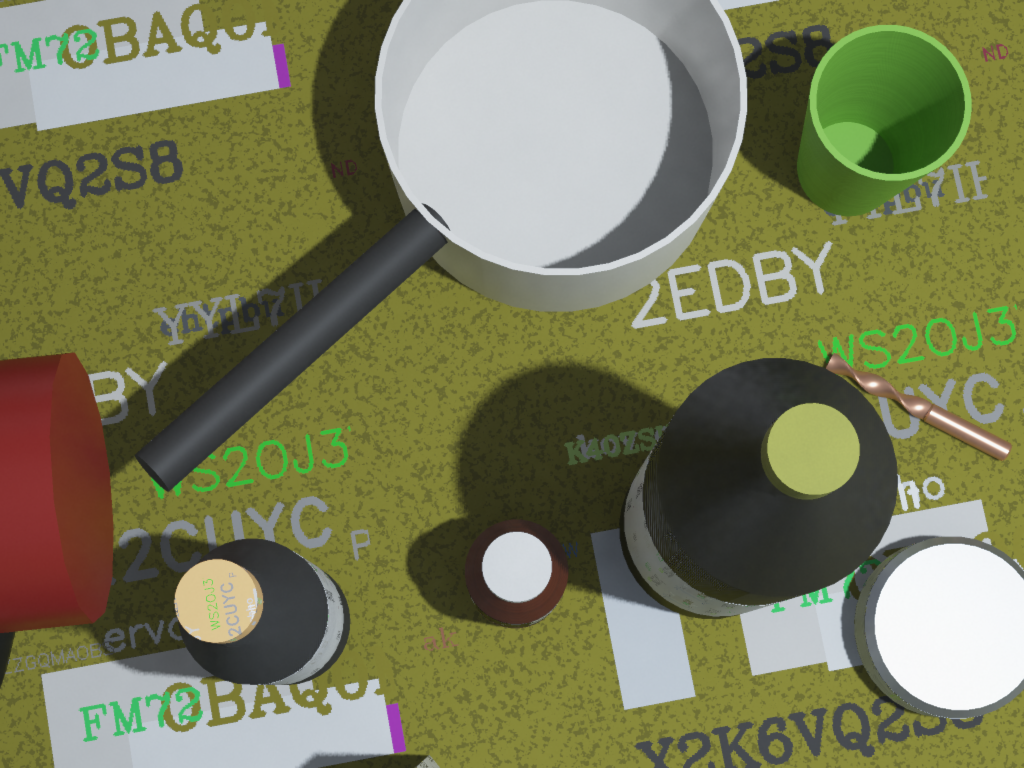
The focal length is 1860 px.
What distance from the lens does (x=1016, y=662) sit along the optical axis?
0.865 meters

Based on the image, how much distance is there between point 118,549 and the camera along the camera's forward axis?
0.906m

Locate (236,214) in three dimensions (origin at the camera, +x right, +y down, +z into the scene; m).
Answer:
(-0.139, -0.085, 0.934)

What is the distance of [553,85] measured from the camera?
0.941 metres

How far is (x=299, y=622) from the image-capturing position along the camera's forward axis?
2.445 ft

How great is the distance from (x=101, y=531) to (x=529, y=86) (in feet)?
1.132

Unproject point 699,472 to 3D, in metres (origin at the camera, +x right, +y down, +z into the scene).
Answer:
(0.066, 0.031, 0.656)

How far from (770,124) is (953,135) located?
124mm

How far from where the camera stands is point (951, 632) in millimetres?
867

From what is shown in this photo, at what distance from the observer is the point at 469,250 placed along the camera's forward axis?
0.834m

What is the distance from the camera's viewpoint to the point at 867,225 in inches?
36.78

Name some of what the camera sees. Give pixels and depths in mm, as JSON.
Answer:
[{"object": "can", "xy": [944, 627], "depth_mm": 867}, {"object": "pot", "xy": [516, 172], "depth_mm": 934}]

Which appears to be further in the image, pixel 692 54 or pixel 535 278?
pixel 692 54

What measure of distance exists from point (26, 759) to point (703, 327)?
0.390 metres

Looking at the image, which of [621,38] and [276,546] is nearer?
[276,546]

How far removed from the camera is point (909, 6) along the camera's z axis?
3.127ft

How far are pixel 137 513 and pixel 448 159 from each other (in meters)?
0.234

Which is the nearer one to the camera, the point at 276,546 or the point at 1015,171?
the point at 276,546
